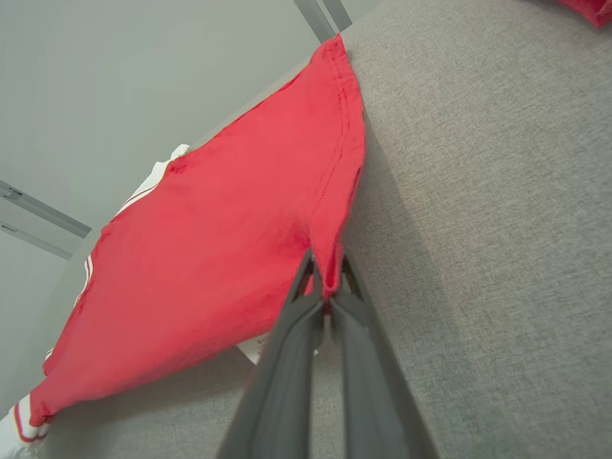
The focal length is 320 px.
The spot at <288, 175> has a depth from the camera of 242 mm.
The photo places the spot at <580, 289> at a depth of 121 mm.
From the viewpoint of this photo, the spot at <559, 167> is 143 mm away.
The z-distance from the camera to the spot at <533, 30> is 189 mm.
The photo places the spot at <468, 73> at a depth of 202 mm.
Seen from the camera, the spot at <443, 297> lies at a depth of 150 mm.
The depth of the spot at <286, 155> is 263 mm.
